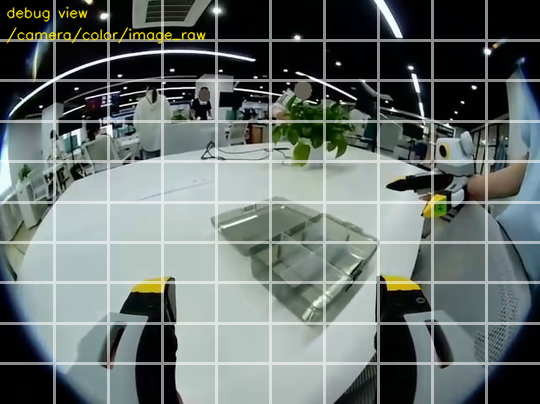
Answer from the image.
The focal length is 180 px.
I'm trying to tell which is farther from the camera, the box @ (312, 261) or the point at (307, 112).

The point at (307, 112)

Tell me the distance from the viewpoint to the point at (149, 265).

0.213 metres

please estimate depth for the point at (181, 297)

0.178 metres

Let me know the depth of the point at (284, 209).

0.358 metres

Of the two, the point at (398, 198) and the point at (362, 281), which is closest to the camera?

The point at (362, 281)

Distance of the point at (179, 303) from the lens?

0.169 metres

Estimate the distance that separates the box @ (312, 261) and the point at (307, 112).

0.640 metres

